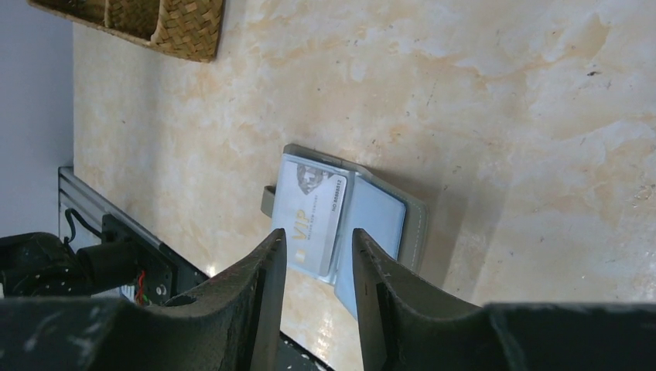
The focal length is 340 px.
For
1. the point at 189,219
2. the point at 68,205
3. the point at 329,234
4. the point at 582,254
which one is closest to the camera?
the point at 582,254

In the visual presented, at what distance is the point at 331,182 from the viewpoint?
0.833ft

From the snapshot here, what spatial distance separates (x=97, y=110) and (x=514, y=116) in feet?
1.85

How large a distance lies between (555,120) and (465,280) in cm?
10.8

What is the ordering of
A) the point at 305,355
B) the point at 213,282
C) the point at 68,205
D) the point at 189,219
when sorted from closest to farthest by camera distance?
the point at 213,282 < the point at 305,355 < the point at 189,219 < the point at 68,205

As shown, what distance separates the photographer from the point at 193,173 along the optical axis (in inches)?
14.87

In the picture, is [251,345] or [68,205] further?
[68,205]

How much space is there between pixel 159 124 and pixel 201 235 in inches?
5.85

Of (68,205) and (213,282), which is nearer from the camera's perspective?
(213,282)

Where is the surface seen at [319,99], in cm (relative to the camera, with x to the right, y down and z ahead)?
(-0.7, -7.1, 26.7)

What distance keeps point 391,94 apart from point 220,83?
7.38 inches

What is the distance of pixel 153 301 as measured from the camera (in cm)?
44.7

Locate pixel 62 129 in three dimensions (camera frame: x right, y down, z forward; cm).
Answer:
(-48.7, -10.7, 60.5)

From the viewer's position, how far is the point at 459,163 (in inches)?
8.28

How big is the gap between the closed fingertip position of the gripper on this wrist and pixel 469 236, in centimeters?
11.3

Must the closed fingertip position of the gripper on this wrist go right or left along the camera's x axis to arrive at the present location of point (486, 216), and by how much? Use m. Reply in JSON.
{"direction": "right", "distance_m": 0.101}

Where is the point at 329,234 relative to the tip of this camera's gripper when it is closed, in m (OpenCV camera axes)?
(0.005, 0.016, 0.113)

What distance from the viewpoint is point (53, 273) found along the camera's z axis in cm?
36.0

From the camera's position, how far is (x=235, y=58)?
1.045 feet

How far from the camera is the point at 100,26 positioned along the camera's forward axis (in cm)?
33.9

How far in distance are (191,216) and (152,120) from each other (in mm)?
135

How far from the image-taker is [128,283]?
0.45 metres

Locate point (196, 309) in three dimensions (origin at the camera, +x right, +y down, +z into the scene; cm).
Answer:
(-2.5, 2.3, 6.3)

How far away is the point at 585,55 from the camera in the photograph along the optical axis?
16.9 centimetres

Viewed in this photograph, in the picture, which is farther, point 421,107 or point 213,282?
point 421,107

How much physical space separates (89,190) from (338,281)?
0.51 meters

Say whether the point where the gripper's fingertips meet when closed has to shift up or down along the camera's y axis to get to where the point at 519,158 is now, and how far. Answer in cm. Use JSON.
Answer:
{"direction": "up", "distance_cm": 3.7}
